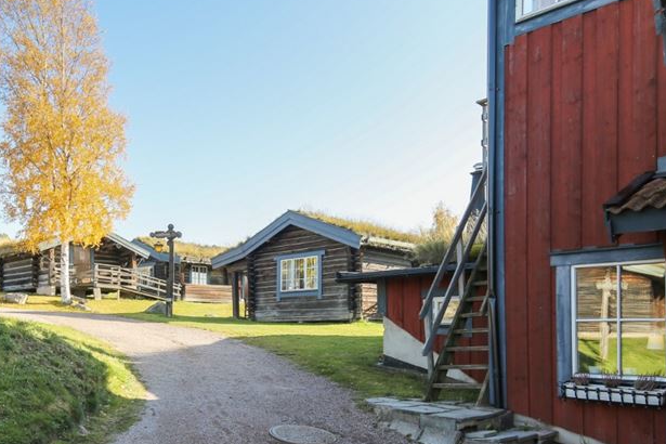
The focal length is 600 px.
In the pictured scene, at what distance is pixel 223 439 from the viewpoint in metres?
6.25

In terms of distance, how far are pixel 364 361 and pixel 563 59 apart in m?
6.63

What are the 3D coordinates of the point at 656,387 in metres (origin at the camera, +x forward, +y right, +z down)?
(5.92, 3.08, 1.60)

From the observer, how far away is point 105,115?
75.2 ft

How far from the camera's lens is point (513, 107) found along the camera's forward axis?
750cm

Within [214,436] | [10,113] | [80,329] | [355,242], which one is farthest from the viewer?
[10,113]

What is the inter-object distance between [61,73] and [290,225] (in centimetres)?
1077

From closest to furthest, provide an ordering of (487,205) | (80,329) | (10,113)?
(487,205), (80,329), (10,113)

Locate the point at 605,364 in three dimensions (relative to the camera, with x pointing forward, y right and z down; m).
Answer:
(6.42, 2.82, 1.50)

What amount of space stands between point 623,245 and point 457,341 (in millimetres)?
3189

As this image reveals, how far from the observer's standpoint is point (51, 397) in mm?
6149

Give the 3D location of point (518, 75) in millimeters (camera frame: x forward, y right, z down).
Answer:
(7484, 2206, -1754)

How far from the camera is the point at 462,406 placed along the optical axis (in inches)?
287

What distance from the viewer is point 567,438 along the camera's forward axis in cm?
651

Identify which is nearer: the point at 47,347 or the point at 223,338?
the point at 47,347

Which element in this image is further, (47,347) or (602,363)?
(47,347)

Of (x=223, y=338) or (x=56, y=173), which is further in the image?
(x=56, y=173)

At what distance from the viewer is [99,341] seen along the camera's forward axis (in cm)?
1209

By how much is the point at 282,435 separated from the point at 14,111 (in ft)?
65.9

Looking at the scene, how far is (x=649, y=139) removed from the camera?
6.30 meters

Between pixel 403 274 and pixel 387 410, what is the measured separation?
3279 millimetres

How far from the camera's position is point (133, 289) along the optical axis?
28.6 metres

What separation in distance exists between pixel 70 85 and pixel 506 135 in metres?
19.8
